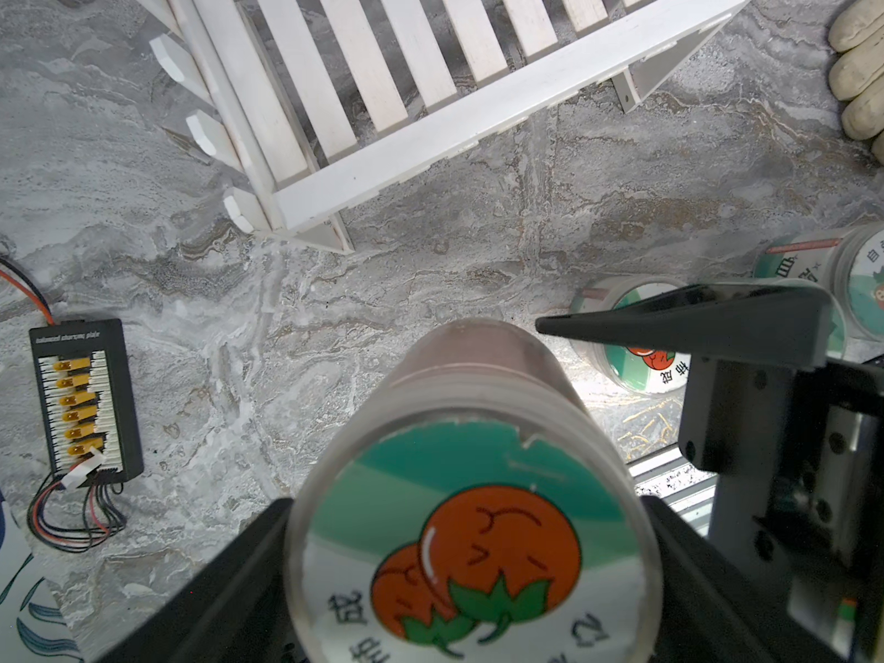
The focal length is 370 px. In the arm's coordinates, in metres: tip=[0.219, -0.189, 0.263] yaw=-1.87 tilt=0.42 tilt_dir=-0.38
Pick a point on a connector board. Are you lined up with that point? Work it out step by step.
Connector board: pixel (87, 396)
Going straight down, the gripper lands at: (468, 521)
Gap right in the picture ≈ -0.328 m
Gap up in the picture ≈ -0.028 m, after correcting for the viewing angle (in raw pixels, the point is above the landing spot)
Picture right, in the arm's axes = (cos(yaw), sin(yaw)) = (cos(-1.87), sin(-1.87)) = (-0.295, -0.956)
Picture up, in the arm's axes = (-sin(yaw), cos(yaw)) = (0.956, -0.295)
Move = gap right × picture right + gap up × picture up = -0.328 × (-0.295, -0.956) + (-0.028) × (0.956, -0.295) = (0.070, 0.322) m
New position = tip + move = (0.219, -0.189) + (0.070, 0.322) = (0.289, 0.133) m
Length of the move = √(0.070² + 0.322²) = 0.330 m
Lined up (within 0.02 m)? 0.330 ≥ 0.02, so no
